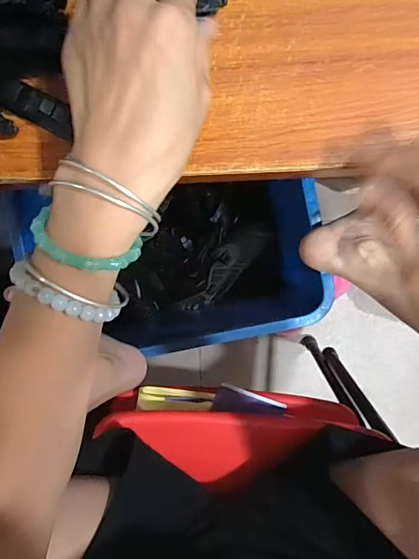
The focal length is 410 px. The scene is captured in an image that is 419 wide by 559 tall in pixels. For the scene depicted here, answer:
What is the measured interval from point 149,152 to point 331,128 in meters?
0.124

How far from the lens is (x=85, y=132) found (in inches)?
7.30

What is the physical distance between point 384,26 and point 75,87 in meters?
0.188

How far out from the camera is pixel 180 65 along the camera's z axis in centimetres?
17.5

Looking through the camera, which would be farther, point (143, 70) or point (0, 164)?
point (0, 164)

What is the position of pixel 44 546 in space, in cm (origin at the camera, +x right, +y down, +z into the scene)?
(-9.5, 15.2, 23.8)

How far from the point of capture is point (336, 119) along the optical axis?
0.247 meters

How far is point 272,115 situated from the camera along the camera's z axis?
247mm

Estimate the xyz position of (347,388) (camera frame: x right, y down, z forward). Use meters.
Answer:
(0.219, 0.172, 0.691)

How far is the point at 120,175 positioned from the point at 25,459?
0.497ft

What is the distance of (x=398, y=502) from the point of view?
14.57 inches

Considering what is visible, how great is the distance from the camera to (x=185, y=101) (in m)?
0.183

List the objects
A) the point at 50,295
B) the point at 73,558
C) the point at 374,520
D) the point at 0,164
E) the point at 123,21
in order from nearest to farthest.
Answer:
the point at 123,21
the point at 50,295
the point at 0,164
the point at 73,558
the point at 374,520

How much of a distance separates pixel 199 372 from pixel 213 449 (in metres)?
0.402

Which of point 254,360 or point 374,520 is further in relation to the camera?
point 254,360

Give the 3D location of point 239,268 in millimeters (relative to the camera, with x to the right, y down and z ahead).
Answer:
(53, -23, 766)

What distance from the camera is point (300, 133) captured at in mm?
248

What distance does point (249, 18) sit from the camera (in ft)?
0.793

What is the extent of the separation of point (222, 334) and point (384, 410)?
442 millimetres

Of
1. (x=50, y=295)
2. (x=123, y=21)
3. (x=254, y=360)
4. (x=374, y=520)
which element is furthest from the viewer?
(x=254, y=360)

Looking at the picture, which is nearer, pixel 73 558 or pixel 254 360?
pixel 73 558

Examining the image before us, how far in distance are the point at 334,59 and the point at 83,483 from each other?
397 millimetres

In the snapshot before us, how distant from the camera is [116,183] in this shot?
18.5cm
